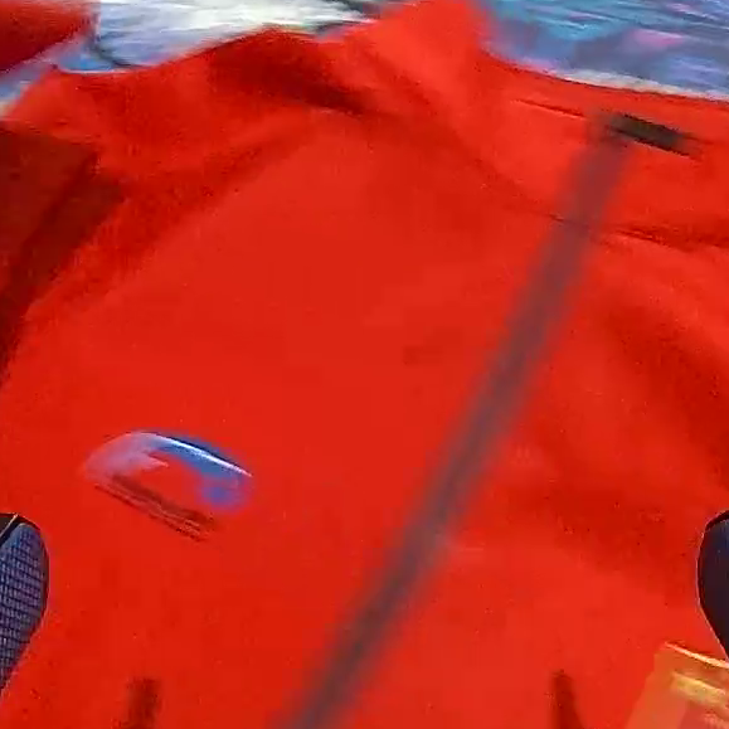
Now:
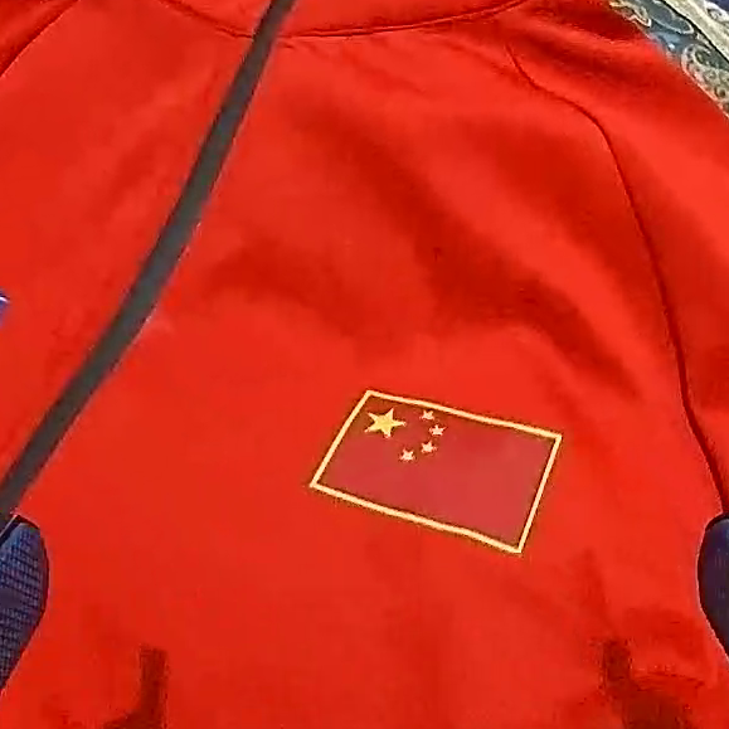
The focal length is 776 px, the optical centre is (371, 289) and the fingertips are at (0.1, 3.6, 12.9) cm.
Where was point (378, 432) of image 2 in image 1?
[679, 691]
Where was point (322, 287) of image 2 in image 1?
[635, 529]
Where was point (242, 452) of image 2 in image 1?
[546, 698]
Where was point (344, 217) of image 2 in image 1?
[661, 454]
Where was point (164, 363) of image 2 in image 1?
[473, 595]
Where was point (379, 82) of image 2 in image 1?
[701, 305]
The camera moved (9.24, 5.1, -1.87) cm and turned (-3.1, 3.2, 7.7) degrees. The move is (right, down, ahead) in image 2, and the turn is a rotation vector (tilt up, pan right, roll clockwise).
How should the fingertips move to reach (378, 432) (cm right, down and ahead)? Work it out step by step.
Same point in image 1: (679, 691)
Lens distortion: too large to triangulate
Estimated depth: about 21.2 cm
Right of the camera = (x - centre x) * depth / focal length = (378 - 371) * 21.2 / 776 = 0.2 cm
Down from the camera = (y - centre y) * depth / focal length = (432 - 289) * 21.2 / 776 = 3.9 cm
From the fingertips = (right, down, depth) - fingertips = (0.2, 3.9, 21.2) - (0.1, 3.6, 12.9) = (0.1, 0.3, 8.3) cm
Between the fingers? no
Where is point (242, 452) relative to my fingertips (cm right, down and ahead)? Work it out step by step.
Same point in image 1: (546, 698)
Lens distortion: too large to triangulate
Estimated depth: about 21.1 cm
Right of the camera = (x - centre x) * depth / focal length = (242 - 371) * 21.1 / 776 = -3.5 cm
Down from the camera = (y - centre y) * depth / focal length = (452 - 289) * 21.1 / 776 = 4.4 cm
From the fingertips = (right, down, depth) - fingertips = (-3.5, 4.4, 21.1) - (0.1, 3.6, 12.9) = (-3.6, 0.8, 8.2) cm
Between the fingers? no
